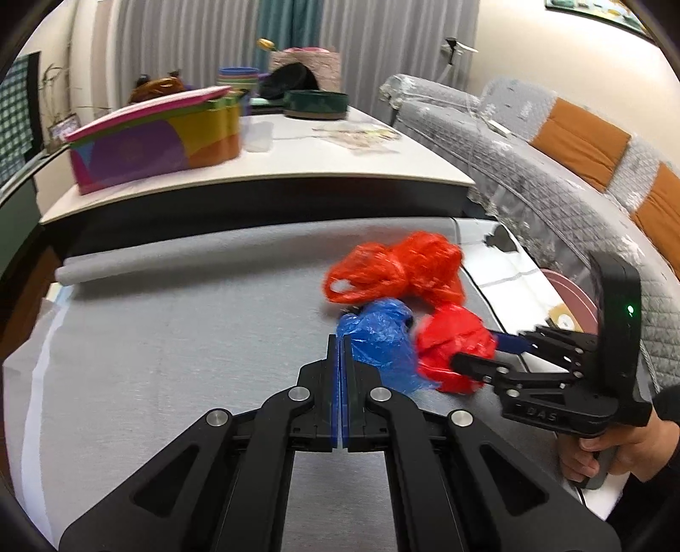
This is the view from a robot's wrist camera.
> Estimate how far from the lens the surface at (423,67) is. Spell it out.
One hundred sixty-one centimetres
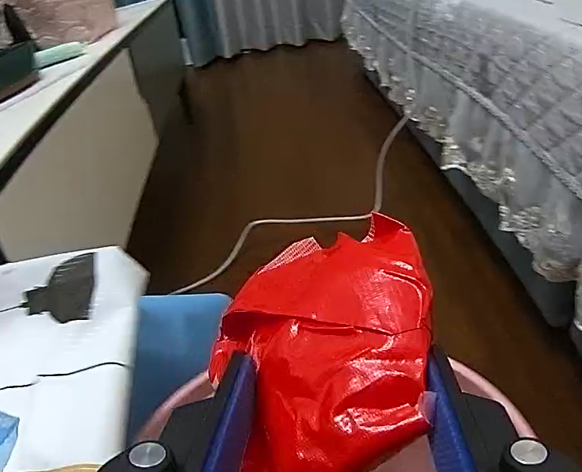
> Estimate how far from the lens the surface at (486,428) is. Spell it out.
Eight centimetres
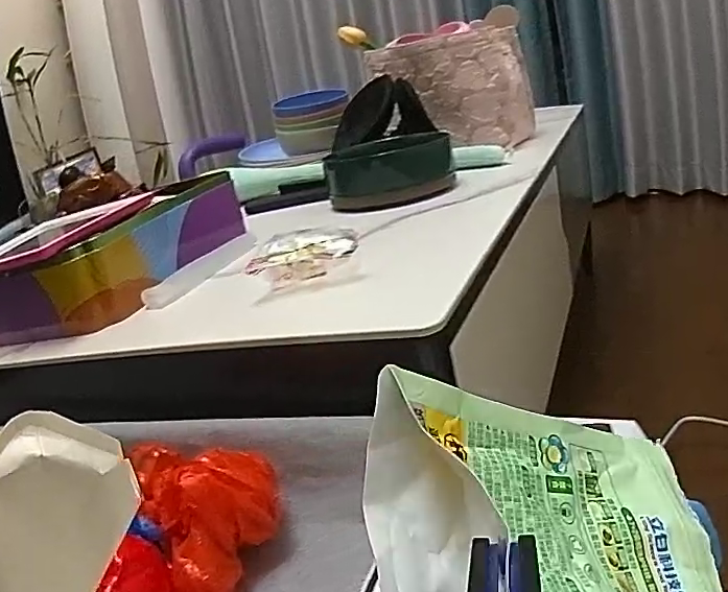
> Estimate how far from the lens the surface at (393,504) is. Spell it out.
Thirteen centimetres
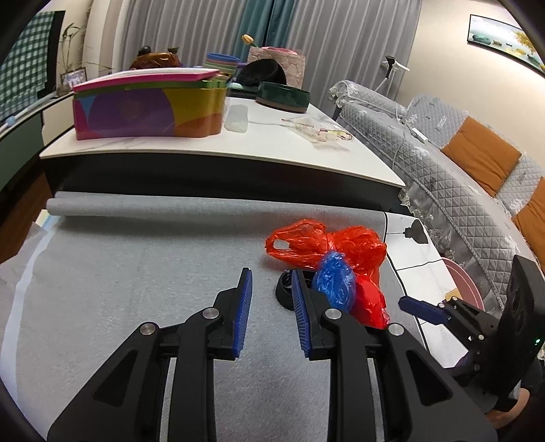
> Estimate how far from the lens the surface at (417,145) is. Spell it out.
Eighty centimetres
